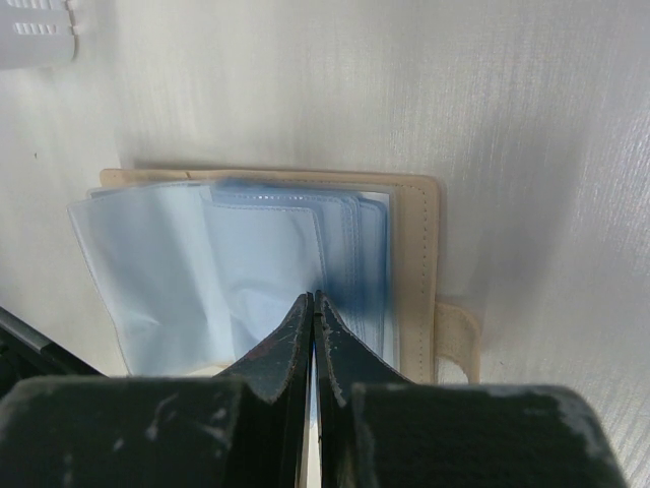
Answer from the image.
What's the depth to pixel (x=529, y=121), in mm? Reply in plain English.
Along the camera's viewing axis, pixel (x=529, y=121) is 97 millimeters out.
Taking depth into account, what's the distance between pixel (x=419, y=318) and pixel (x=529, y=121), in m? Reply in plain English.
The direct distance between pixel (x=419, y=318) and pixel (x=529, y=121) works out to 0.068 meters.
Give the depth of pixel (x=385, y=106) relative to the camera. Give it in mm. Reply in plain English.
In camera coordinates, pixel (x=385, y=106) has a depth of 115 millimeters.
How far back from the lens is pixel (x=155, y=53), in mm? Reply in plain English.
The range from the camera to pixel (x=155, y=53) is 158 millimeters.
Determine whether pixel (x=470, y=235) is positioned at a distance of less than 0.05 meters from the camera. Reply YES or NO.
NO.
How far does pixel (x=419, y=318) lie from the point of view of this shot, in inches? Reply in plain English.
The z-distance from the camera to pixel (x=419, y=318) is 5.2 inches.
